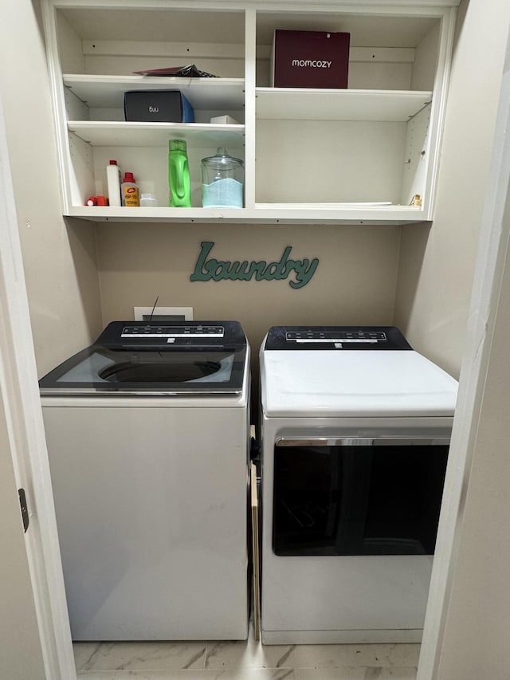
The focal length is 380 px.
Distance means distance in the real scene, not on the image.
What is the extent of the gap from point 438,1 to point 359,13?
27cm

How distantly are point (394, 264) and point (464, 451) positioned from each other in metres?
1.50

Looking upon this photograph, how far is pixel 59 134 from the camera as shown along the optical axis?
57.6 inches

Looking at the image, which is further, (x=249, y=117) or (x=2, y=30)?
(x=249, y=117)

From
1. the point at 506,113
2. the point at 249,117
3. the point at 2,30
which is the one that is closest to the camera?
the point at 506,113

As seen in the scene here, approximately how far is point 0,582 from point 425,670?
775mm

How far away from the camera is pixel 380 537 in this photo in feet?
4.21

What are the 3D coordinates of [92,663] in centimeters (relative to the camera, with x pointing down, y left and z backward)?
(118, 59, -140)

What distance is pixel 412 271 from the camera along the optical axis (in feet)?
5.81

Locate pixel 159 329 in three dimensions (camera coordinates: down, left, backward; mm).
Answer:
(-47, 437, -1760)

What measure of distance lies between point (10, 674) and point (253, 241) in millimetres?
1683

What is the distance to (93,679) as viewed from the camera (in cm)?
135

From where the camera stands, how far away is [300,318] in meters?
2.01

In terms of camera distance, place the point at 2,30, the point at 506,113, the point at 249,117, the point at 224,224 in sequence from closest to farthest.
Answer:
the point at 506,113 < the point at 2,30 < the point at 249,117 < the point at 224,224

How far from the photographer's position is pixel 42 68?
136 cm

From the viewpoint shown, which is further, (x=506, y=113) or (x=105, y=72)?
(x=105, y=72)

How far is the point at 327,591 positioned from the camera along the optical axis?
1.35 metres

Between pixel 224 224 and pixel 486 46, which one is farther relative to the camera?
pixel 224 224

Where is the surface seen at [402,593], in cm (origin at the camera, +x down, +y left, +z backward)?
(90, -52, -136)

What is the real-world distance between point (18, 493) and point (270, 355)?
112 centimetres

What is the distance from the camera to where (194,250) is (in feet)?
6.25

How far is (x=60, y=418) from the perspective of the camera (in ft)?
3.87

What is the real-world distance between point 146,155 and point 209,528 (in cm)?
161
